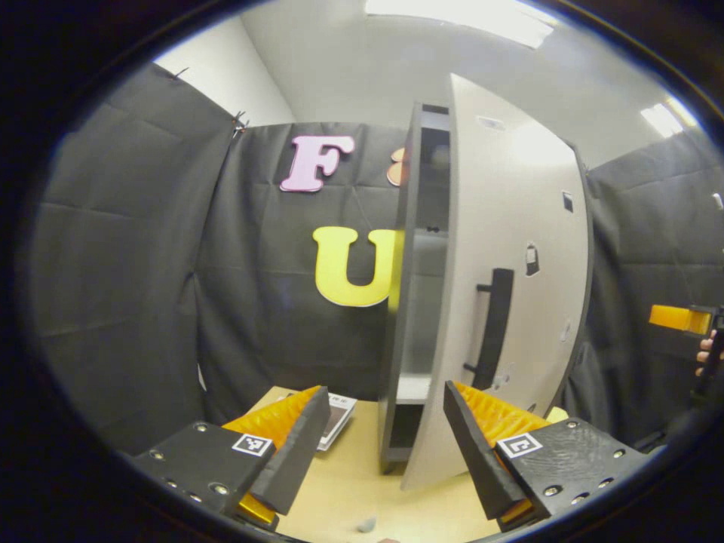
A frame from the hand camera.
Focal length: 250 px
Order point (348, 390) and the cabinet located at (400, 302) by distance to the camera: which is closest? cabinet located at (400, 302)
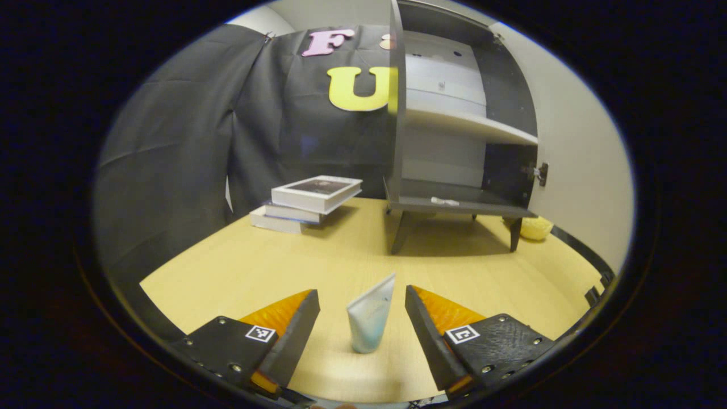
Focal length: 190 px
Order point (501, 137) and the table located at (238, 267) by distance to the camera: which is closest? table located at (238, 267)
